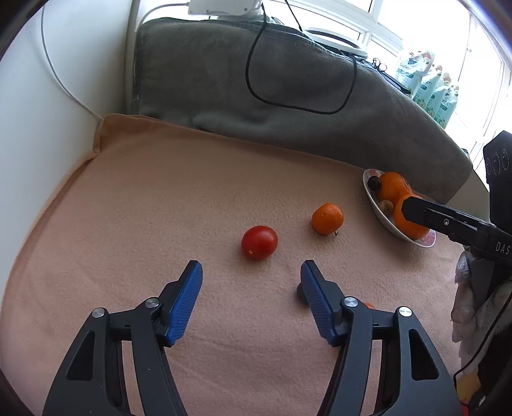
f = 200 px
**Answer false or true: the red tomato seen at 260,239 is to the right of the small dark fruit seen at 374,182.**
false

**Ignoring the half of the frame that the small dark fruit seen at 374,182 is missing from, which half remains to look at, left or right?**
right

